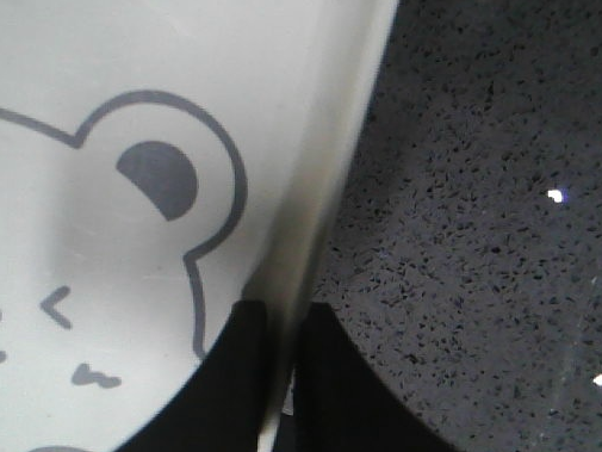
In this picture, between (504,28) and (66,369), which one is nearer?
(66,369)

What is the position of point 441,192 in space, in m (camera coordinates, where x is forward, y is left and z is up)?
(0.212, -0.050, 0.012)

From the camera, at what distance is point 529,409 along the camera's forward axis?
0.23m

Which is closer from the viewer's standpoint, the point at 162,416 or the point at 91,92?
the point at 162,416

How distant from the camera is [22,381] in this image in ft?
0.46

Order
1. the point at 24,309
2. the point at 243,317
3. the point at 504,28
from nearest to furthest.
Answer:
the point at 243,317
the point at 24,309
the point at 504,28

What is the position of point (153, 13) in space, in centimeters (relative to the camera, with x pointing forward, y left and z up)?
(11.6, 2.9, 4.2)

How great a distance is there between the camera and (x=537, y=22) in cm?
20.3

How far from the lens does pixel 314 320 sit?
0.11 metres

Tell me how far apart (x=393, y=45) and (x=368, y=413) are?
0.510ft

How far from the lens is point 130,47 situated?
117 millimetres

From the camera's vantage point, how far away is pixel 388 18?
0.408ft

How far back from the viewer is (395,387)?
0.742 ft

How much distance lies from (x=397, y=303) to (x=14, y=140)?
144 millimetres

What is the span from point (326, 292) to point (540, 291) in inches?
2.99

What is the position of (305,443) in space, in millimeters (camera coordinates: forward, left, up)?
(91, -1, -33)

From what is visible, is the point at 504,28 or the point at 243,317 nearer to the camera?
the point at 243,317

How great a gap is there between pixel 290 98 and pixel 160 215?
37 millimetres

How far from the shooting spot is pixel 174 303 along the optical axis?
5.19 inches

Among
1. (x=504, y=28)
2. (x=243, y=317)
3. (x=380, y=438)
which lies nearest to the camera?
(x=380, y=438)

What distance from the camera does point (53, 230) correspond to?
128 millimetres

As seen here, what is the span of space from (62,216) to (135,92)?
0.104ft

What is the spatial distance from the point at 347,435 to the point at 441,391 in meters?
0.16
